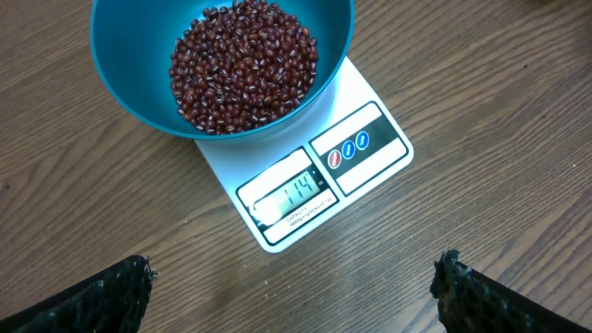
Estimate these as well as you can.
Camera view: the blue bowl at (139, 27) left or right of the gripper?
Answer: left
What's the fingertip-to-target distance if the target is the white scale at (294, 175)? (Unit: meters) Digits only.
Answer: 0.157
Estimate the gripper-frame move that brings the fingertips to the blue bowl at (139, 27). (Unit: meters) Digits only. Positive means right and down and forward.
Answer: [-0.117, -0.068, 0.173]
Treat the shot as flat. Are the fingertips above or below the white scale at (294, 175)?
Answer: below
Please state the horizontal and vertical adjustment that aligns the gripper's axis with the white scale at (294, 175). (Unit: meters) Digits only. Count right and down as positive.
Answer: [-0.002, 0.043]
